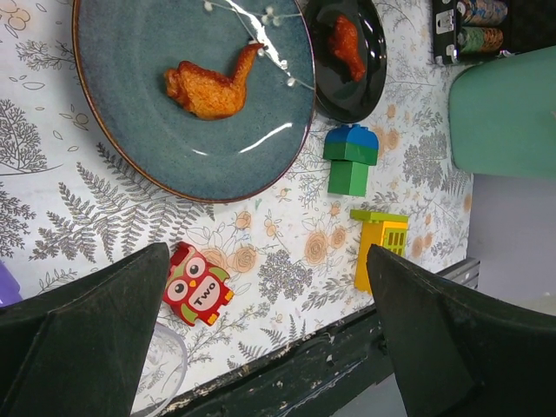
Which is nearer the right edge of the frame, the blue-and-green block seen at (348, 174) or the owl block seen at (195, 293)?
the blue-and-green block
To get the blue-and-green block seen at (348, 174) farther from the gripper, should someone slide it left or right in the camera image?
right
